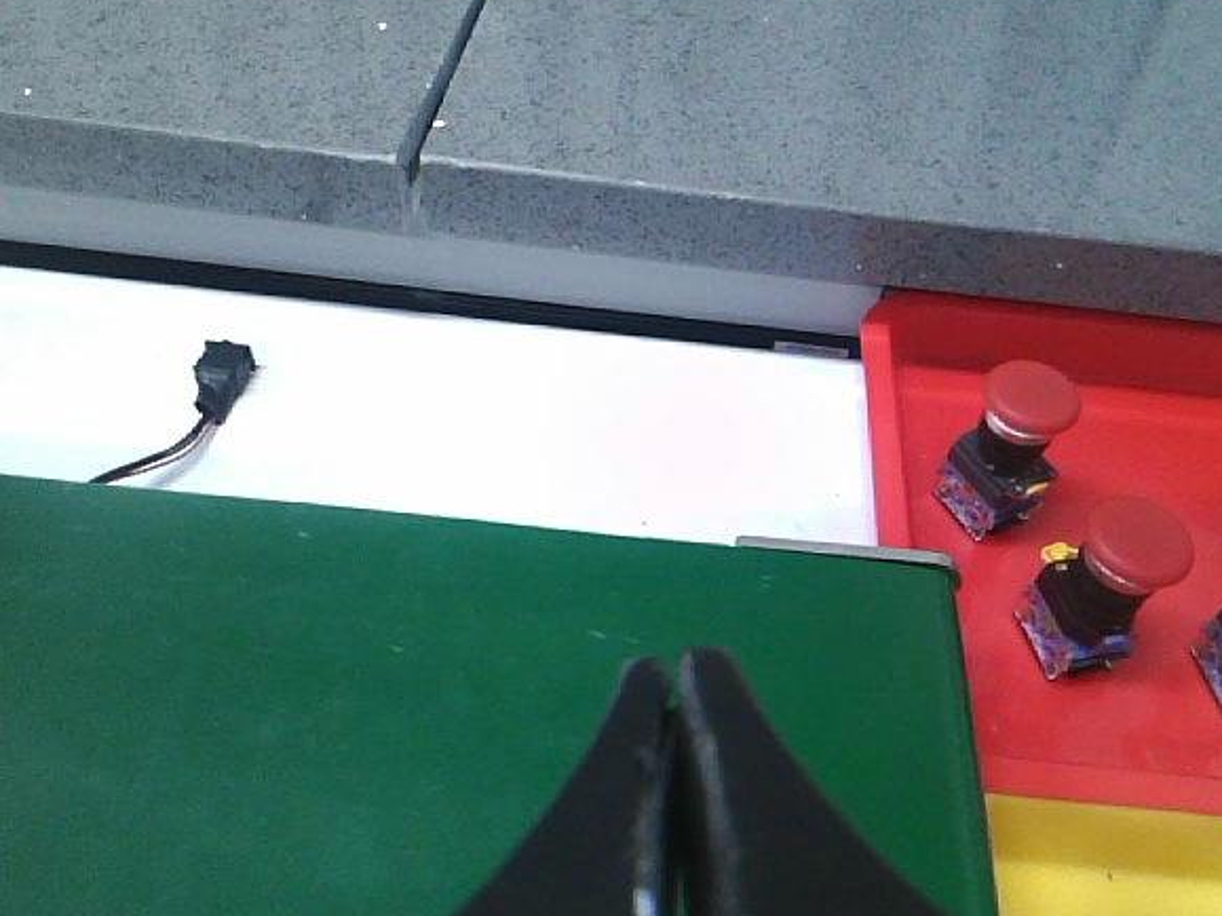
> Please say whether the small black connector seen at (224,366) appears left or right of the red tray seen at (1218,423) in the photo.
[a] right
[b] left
b
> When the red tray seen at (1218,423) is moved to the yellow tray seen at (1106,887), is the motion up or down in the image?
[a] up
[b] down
b
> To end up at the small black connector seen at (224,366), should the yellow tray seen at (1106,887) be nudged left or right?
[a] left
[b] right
a
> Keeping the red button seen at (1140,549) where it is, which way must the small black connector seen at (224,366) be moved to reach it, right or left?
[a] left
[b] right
b
